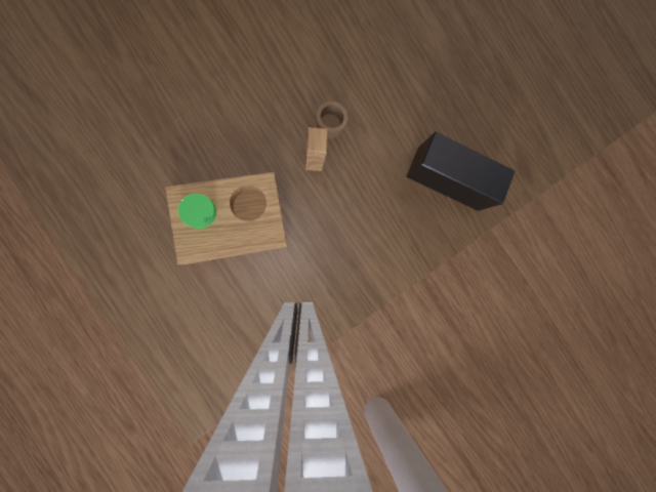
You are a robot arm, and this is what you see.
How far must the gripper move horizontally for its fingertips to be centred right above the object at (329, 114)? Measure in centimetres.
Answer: 17
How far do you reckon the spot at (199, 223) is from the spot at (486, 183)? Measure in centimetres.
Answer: 28
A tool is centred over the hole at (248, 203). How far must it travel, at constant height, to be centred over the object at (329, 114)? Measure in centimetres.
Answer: 12
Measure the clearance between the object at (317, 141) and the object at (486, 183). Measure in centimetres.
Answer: 10
